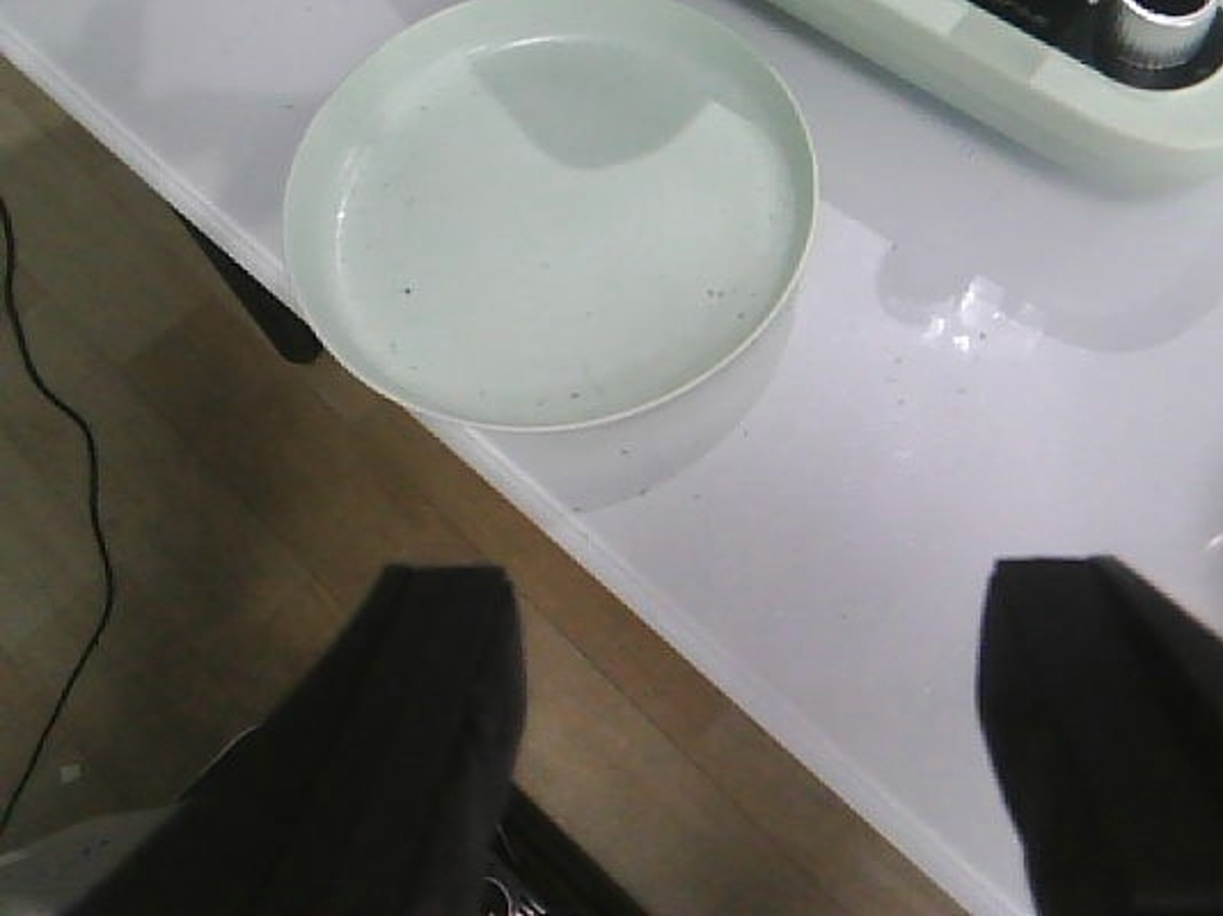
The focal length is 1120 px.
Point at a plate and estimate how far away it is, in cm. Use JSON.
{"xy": [553, 200], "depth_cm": 41.0}
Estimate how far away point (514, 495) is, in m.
0.367
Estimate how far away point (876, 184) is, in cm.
41.4
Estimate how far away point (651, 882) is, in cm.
101.6
